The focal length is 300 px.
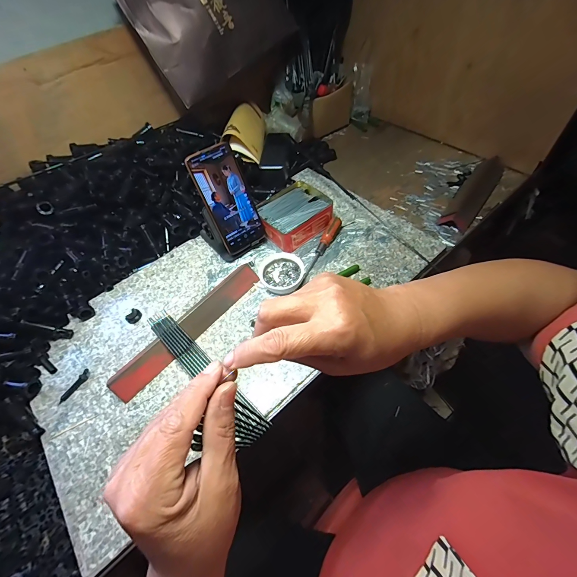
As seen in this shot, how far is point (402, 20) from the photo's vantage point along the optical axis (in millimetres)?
655

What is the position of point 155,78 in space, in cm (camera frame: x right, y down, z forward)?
(-27.3, -43.5, 61.3)

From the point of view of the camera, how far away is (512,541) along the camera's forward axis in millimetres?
208

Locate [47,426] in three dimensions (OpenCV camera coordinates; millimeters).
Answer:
(-323, 183, 412)

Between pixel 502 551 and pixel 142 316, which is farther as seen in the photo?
pixel 142 316

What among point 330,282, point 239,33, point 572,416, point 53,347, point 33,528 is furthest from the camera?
point 239,33

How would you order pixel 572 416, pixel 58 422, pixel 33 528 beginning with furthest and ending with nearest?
pixel 58 422
pixel 33 528
pixel 572 416

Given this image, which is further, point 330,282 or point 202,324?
point 202,324

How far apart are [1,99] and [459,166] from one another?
0.886 meters

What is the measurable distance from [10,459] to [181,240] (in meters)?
0.413

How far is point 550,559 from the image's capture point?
7.30 inches

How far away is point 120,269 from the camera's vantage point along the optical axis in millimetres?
540

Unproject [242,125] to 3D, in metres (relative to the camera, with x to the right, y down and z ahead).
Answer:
(-0.102, -0.368, 0.670)

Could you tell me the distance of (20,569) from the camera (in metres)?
0.337

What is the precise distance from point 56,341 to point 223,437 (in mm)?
457

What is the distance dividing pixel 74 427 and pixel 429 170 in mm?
823

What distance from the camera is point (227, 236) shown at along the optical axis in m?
0.515

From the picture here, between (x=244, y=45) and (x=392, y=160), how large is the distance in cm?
40.3

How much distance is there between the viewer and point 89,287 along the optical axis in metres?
0.531

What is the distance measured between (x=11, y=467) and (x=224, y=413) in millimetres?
411

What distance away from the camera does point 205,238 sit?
1.941ft

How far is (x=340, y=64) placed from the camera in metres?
0.753
